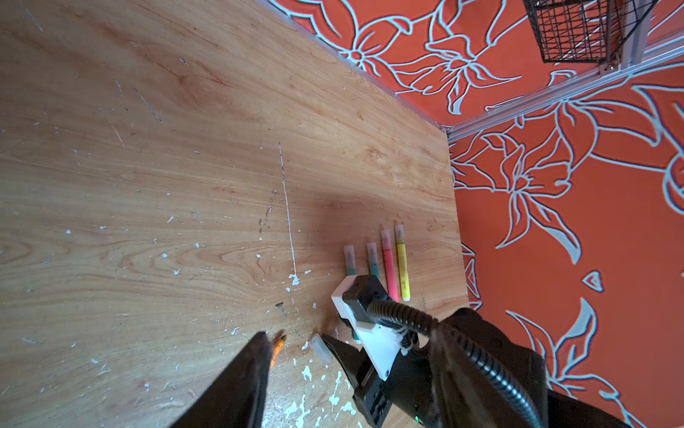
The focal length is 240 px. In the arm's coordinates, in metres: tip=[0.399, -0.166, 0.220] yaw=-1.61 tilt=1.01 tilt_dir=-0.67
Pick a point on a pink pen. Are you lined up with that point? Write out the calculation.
Pink pen: pixel (390, 274)
Spot straight below the gripper: (202, 308)
Gap right in the picture ≈ 0.290 m
Gap up in the picture ≈ 0.034 m
Picture right, in the arm's axes = (cos(yaw), sin(yaw)) = (cos(-1.61), sin(-1.61)) = (-0.039, -0.999)
Picture up, in the arm's axes = (-sin(yaw), cos(yaw)) = (0.999, -0.039)
Move = gap right × picture right + gap up × picture up = 0.290 × (-0.039, -0.999) + 0.034 × (0.999, -0.039) = (0.023, -0.291) m
New position = tip + move = (0.399, -0.166) + (0.023, -0.291) = (0.422, -0.457) m
Distance to move = √(0.023² + (-0.291)²) = 0.292 m
Lined up (within 0.02 m)? 0.292 ≥ 0.02, so no
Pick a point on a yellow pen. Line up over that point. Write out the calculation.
Yellow pen: pixel (400, 226)
Spot straight below the gripper: (202, 308)
Gap right in the picture ≈ 0.326 m
Gap up in the picture ≈ 0.120 m
Picture right, in the arm's axes = (cos(yaw), sin(yaw)) = (cos(-1.61), sin(-1.61)) = (-0.039, -0.999)
Picture up, in the arm's axes = (-sin(yaw), cos(yaw)) = (0.999, -0.039)
Move = gap right × picture right + gap up × picture up = 0.326 × (-0.039, -0.999) + 0.120 × (0.999, -0.039) = (0.107, -0.330) m
New position = tip + move = (0.399, -0.166) + (0.107, -0.330) = (0.506, -0.496) m
Distance to move = √(0.107² + (-0.330)²) = 0.347 m
Lined up to begin with (within 0.02 m)? 0.347 ≥ 0.02, so no
